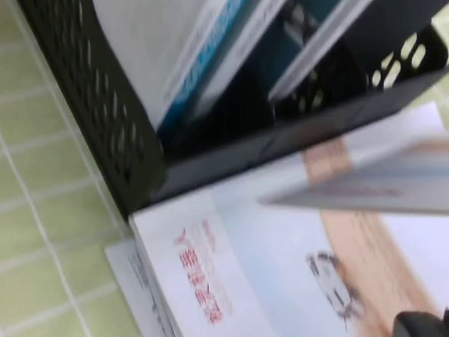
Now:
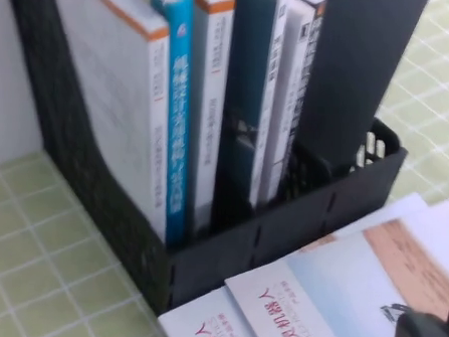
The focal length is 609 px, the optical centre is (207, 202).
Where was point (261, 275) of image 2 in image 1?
[252, 185]
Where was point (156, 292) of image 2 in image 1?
[128, 184]
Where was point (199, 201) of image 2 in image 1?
[209, 91]
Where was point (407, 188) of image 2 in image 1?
[414, 100]
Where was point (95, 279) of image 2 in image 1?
[47, 146]
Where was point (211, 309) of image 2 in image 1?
[190, 218]
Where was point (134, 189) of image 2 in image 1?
[133, 63]
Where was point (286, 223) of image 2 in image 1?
[299, 134]
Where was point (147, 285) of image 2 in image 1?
[115, 172]
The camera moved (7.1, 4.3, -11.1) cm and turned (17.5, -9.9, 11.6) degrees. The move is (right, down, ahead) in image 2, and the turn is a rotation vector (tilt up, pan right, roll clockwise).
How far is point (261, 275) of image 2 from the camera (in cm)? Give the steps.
In image 1: (252, 185)
Lens distortion: small
Corrected for the turn = (252, 185) rotated by (-17.5, 9.9, -11.6) degrees = (379, 356)
Disparity in x = 379 - 261 = 118 px
Pixels from centre = 379 - 207 = 172 px
Depth = (focal length * move right - pixels from centre * move ahead) / disparity = (609 * 7.1 - 172 * (-11.1)) / 118 = (4323.9 - (-1909.2)) / 118 = 6233.1 / 118 = 52.8 cm
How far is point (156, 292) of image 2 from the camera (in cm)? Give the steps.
In image 1: (128, 184)
Lens distortion: small
Corrected for the turn = (128, 184) rotated by (-17.5, 9.9, -11.6) degrees = (250, 379)
Disparity in x = 250 - 156 = 94 px
Pixels from centre = 250 - 207 = 43 px
Depth = (focal length * move right - pixels from centre * move ahead) / disparity = (609 * 7.1 - 43 * (-11.1)) / 94 = (4323.9 - (-477.3)) / 94 = 4801.2 / 94 = 51.1 cm
